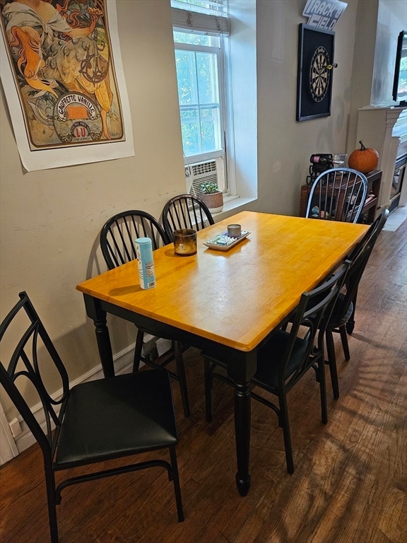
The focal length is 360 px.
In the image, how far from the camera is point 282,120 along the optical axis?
3074mm

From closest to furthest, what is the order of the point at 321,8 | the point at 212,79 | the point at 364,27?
the point at 212,79 < the point at 321,8 < the point at 364,27

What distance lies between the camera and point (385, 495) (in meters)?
1.36

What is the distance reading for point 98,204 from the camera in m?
1.78

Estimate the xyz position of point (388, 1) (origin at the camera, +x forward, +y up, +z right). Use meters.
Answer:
(4.00, 2.97, 2.04)

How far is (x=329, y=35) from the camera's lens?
3.44 metres

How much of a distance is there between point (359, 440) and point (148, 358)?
117cm

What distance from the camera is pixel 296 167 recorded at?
3.40m

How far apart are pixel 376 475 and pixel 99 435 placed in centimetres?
109

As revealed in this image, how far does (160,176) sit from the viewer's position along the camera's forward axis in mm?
2066

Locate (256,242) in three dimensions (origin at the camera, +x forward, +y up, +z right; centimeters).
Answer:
(183, 15, 27)

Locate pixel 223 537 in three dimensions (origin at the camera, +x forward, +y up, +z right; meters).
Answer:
(1.26, -0.92, 0.07)

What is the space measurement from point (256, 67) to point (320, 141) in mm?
1373

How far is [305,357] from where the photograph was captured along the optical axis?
1.41 meters

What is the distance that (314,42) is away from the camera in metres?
3.23

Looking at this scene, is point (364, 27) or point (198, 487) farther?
point (364, 27)

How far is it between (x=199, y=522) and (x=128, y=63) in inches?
78.7

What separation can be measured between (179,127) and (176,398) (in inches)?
59.4

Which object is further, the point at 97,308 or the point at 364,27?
the point at 364,27

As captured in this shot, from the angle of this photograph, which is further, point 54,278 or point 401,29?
point 401,29

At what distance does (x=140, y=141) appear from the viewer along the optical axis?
190cm

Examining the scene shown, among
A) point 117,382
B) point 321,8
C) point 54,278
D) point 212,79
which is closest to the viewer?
point 117,382

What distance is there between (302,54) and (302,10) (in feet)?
1.04
